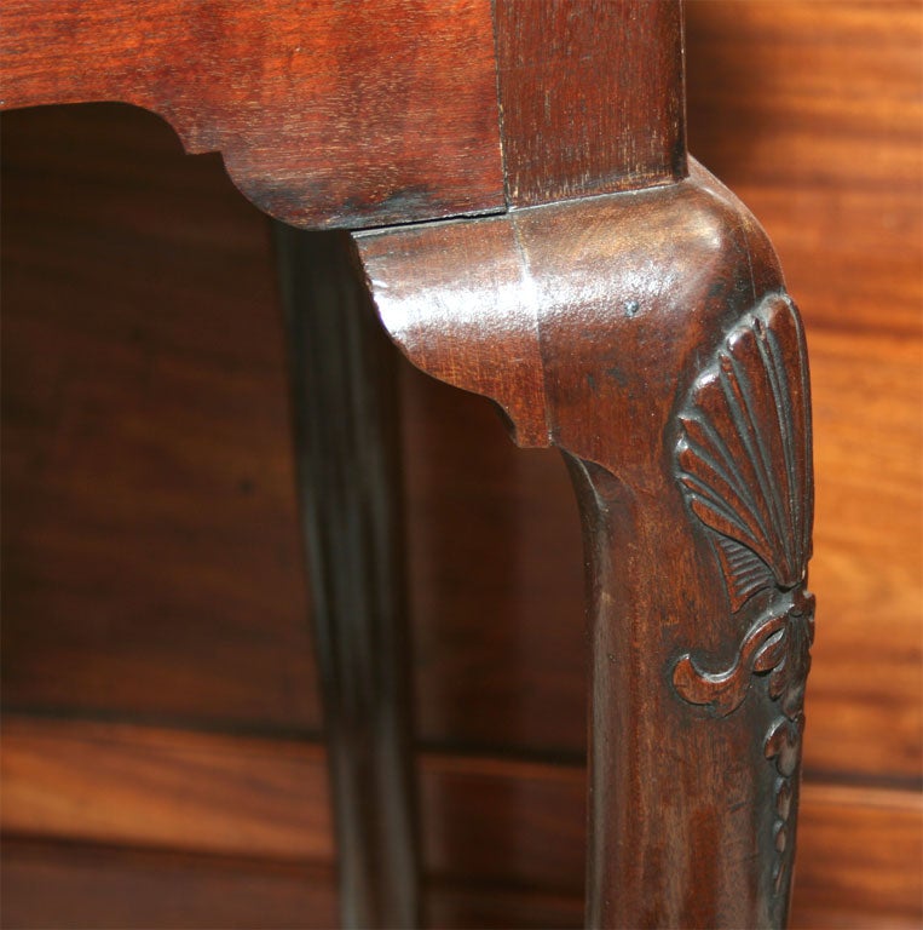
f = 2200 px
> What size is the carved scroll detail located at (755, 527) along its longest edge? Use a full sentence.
From one end to the other, the carved scroll detail located at (755, 527) is roughly 0.163 m.
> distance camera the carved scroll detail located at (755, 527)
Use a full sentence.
The carved scroll detail located at (755, 527) has a depth from the camera of 0.622 m.
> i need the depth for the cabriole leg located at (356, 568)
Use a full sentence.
The photo places the cabriole leg located at (356, 568) at a depth of 1.015 m.
